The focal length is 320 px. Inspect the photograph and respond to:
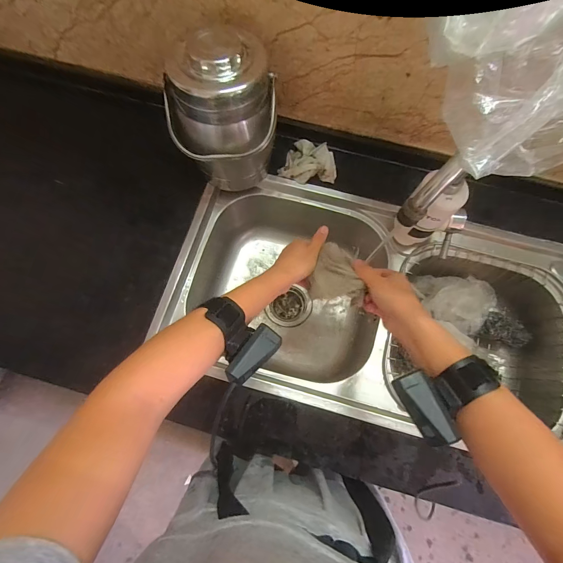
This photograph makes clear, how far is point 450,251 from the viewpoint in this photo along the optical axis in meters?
0.637

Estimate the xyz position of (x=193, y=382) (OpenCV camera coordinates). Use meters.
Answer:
(-0.090, 0.103, 0.330)

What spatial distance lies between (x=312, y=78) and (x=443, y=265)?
44.2 cm

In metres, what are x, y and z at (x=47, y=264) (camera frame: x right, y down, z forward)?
(-0.867, -0.064, 1.202)

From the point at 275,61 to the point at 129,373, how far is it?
52.6 cm

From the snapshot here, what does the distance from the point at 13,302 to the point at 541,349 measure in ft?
5.081

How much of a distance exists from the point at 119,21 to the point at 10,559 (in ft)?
2.312

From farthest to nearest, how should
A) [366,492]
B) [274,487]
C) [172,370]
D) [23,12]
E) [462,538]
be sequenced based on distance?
[462,538]
[23,12]
[366,492]
[274,487]
[172,370]

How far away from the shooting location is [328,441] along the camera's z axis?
510mm

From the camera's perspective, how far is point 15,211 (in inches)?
41.34

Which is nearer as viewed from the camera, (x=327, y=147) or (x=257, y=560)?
(x=257, y=560)

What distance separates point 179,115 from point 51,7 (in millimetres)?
325

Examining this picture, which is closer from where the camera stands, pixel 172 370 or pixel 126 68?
pixel 172 370

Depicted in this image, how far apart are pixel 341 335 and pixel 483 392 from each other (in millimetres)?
410

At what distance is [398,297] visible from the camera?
38.3cm

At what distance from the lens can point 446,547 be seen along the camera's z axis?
3.654ft

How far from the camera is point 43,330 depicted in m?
1.298

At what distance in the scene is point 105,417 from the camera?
0.251 metres

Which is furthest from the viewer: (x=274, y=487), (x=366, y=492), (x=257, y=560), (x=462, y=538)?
(x=462, y=538)

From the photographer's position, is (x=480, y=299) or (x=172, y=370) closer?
(x=172, y=370)

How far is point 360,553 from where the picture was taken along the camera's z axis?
13.23 inches

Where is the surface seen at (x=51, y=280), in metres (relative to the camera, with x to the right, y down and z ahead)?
(-0.886, -0.005, 1.250)

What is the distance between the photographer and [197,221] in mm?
613
